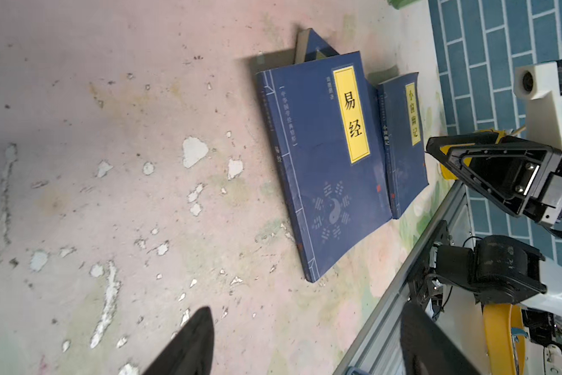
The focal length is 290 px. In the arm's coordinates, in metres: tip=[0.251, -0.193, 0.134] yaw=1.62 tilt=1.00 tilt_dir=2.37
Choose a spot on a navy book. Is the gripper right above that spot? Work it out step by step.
Navy book: pixel (315, 96)
Going straight down, the gripper lands at: (148, 264)
Offset right in the image ≈ 0.126 m
Offset up in the image ≈ 0.123 m
Image right, in the arm's axes = (cos(yaw), sin(yaw)) = (cos(1.62), sin(1.62)) = (-0.049, 0.999)
Image up, in the arm's axes = (-sin(yaw), cos(yaw)) = (-0.999, -0.049)
Move = offset right × image right + offset up × image up = 0.126 × (-0.049, 0.999) + 0.123 × (-0.999, -0.049) = (-0.129, 0.120) m
New position = tip + move = (0.251, -0.193) + (-0.129, 0.120) = (0.122, -0.073) m
Length of the move = √((-0.129)² + 0.120²) = 0.176 m
Lined up (within 0.02 m)? 0.176 ≥ 0.02, so no
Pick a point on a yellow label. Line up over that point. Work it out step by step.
Yellow label: pixel (344, 75)
Going straight down, the gripper lands at: (148, 264)
Offset right in the image ≈ 0.164 m
Offset up in the image ≈ 0.151 m
Image right, in the arm's axes = (cos(yaw), sin(yaw)) = (cos(1.62), sin(1.62)) = (-0.049, 0.999)
Image up, in the arm's axes = (-sin(yaw), cos(yaw)) = (-0.999, -0.049)
Move = offset right × image right + offset up × image up = 0.164 × (-0.049, 0.999) + 0.151 × (-0.999, -0.049) = (-0.159, 0.156) m
New position = tip + move = (0.251, -0.193) + (-0.159, 0.156) = (0.092, -0.037) m
Length of the move = √((-0.159)² + 0.156²) = 0.223 m
Lined up already (within 0.02 m)? 0.223 ≥ 0.02, so no
